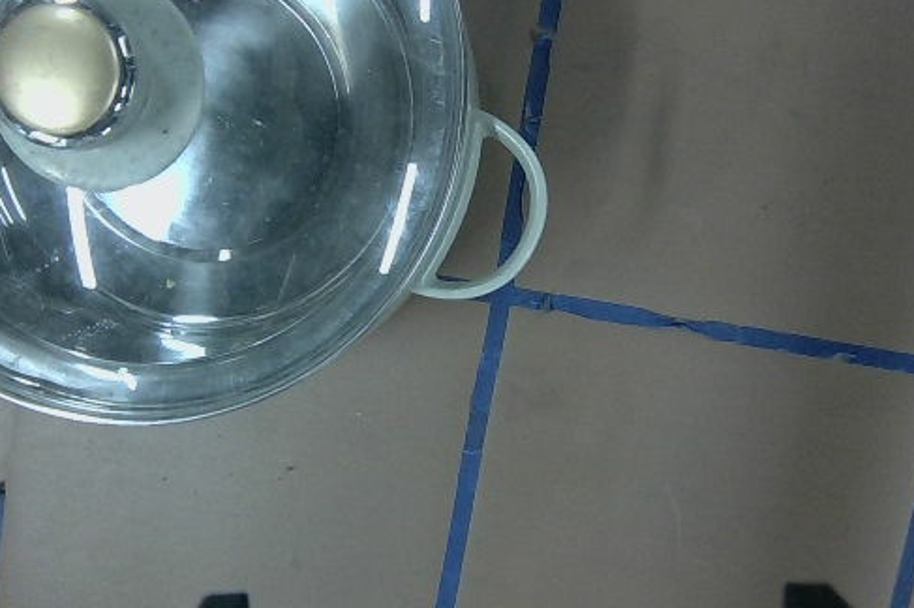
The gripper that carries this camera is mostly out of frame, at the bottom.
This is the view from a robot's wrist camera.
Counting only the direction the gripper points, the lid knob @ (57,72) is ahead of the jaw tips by 3.8 inches.
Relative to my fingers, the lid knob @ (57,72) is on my left.
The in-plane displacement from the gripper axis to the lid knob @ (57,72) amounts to 4.8 inches to the left and 4.3 inches up.
